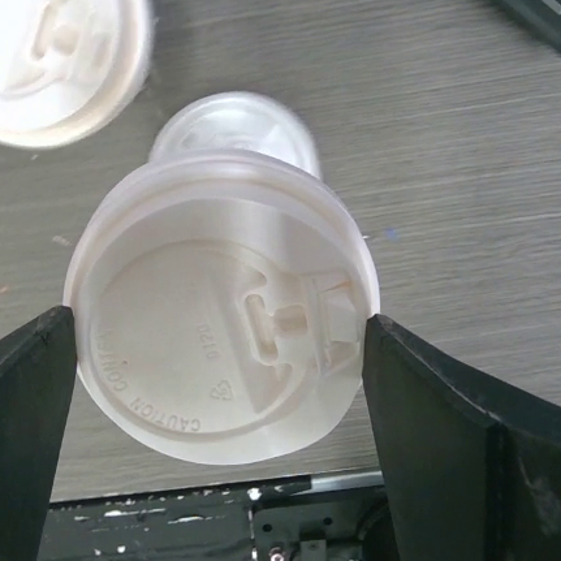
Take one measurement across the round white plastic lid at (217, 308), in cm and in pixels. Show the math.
Real span ≈ 8.5 cm
Edge pixels: (181, 459), (256, 154)
Span in the image = √((256 - 181)² + (459 - 154)²) = 314 px
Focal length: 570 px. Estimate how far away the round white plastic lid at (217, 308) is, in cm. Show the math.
Distance from the camera = focal length × real span / span in the image = 570 × 8.5 / 314 = 15.4 cm
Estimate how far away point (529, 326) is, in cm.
34.7
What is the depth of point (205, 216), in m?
0.135
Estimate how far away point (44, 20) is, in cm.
19.7
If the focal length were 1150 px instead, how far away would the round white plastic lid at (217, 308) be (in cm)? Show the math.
Distance from the camera = focal length × real span / span in the image = 1150 × 8.5 / 314 = 31.1 cm
